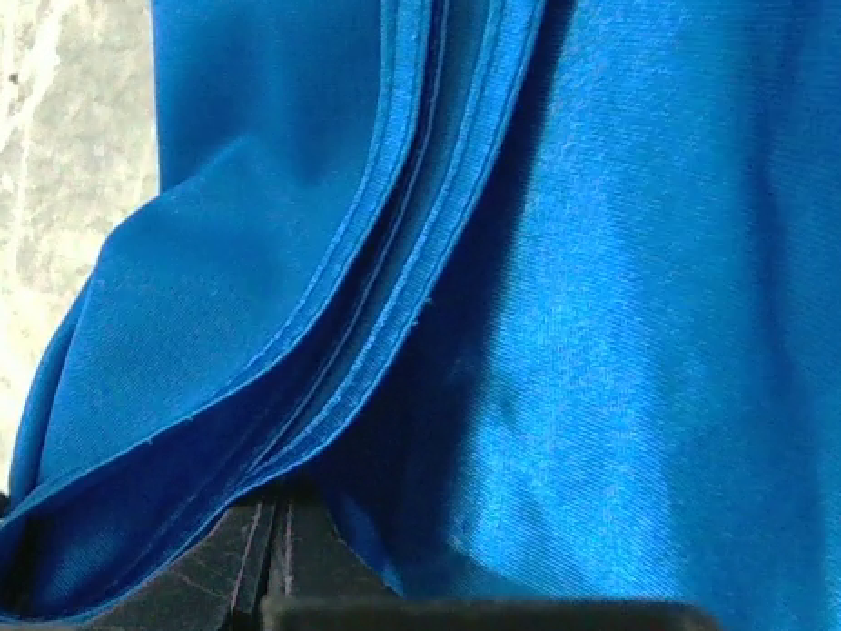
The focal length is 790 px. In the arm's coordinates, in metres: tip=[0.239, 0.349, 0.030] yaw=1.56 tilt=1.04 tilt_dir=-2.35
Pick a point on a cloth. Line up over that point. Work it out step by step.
Cloth: pixel (587, 270)
Going straight down, the gripper lands at: (285, 491)
Error right in the image ≈ 0.053 m
Error up in the image ≈ 0.044 m
Image right, in the arm's axes = (cos(yaw), sin(yaw)) = (cos(1.56), sin(1.56)) = (0.011, 1.000)
Image up, in the arm's axes = (-sin(yaw), cos(yaw)) = (-1.000, 0.011)
Move = error right · image right + error up · image up = 0.053 · (0.011, 1.000) + 0.044 · (-1.000, 0.011) = (-0.043, 0.053) m
Goal = tip + move = (0.239, 0.349) + (-0.043, 0.053) = (0.196, 0.402) m
Length of the move = √((-0.043)² + 0.053²) = 0.068 m
Lined up to begin with (within 0.02 m)? 0.068 ≥ 0.02, so no
